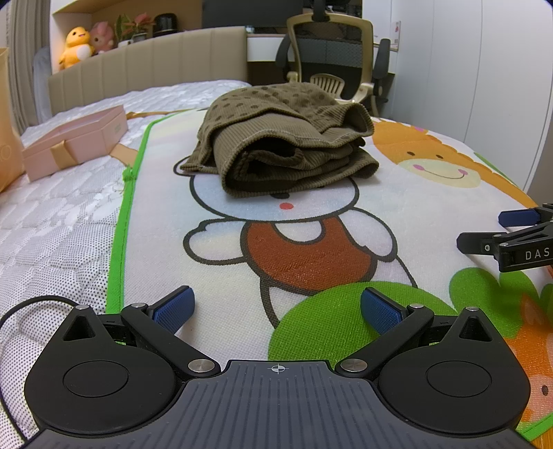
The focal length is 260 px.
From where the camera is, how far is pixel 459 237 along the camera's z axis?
0.575 feet

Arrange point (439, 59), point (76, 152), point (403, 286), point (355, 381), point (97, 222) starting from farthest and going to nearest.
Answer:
point (439, 59) → point (76, 152) → point (97, 222) → point (403, 286) → point (355, 381)

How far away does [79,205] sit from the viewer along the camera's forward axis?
0.763ft

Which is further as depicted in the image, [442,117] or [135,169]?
[442,117]

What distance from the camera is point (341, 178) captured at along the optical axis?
26.3 centimetres

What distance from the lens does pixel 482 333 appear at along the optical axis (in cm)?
6.5

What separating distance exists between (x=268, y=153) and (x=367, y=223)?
100 millimetres

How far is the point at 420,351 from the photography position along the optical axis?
0.200 ft

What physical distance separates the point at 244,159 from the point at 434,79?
1172 mm

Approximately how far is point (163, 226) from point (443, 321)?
196 millimetres

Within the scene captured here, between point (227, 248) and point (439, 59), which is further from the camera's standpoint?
point (439, 59)

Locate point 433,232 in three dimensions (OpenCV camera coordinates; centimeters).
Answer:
(13.6, 0.2, 19.7)

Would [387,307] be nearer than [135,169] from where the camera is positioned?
Yes

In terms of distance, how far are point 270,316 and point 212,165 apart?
193 millimetres

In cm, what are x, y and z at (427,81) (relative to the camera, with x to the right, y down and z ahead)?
(71.0, -69.9, 92.7)

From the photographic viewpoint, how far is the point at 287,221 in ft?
0.670

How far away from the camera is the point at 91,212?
0.724 feet

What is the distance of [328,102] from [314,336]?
0.307m

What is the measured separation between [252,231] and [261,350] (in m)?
0.095

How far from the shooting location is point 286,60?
3.709ft

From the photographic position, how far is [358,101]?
1.026 m

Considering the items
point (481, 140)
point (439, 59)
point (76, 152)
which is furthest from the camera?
point (439, 59)

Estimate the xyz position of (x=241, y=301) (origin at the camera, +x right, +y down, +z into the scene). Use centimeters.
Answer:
(-2.0, 4.1, 14.4)
